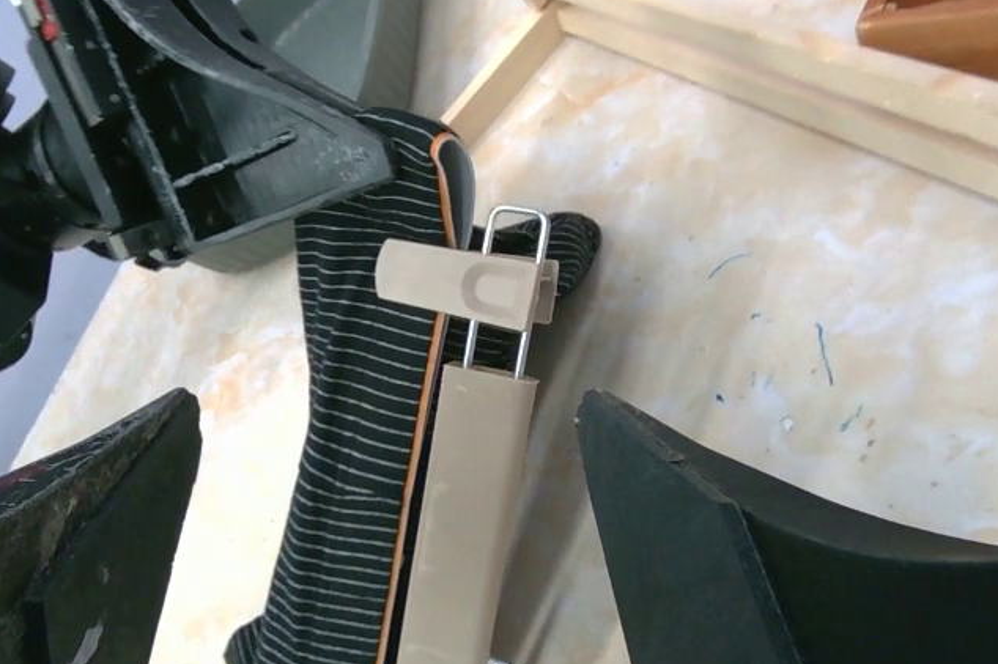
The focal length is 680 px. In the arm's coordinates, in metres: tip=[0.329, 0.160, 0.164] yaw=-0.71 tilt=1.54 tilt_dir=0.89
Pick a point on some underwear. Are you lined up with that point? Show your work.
Underwear: at (318, 642)
Going straight down, the gripper lands at: (671, 569)
Gap right in the picture ≈ -0.100 m
Gap up in the picture ≈ -0.023 m
Picture right, in the arm's axes = (cos(yaw), sin(yaw)) = (cos(-0.71), sin(-0.71)) = (0.758, -0.652)
Picture up, in the arm's axes = (-sin(yaw), cos(yaw)) = (0.652, 0.758)
Move = gap right * picture right + gap up * picture up = -0.100 * (0.758, -0.652) + (-0.023) * (0.652, 0.758) = (-0.091, 0.048) m
Goal = tip + move = (0.329, 0.160) + (-0.091, 0.048) = (0.238, 0.208) m
Distance to move = sqrt((-0.091)^2 + 0.048^2) = 0.103 m
Lined up (within 0.02 m)? 0.103 >= 0.02, so no
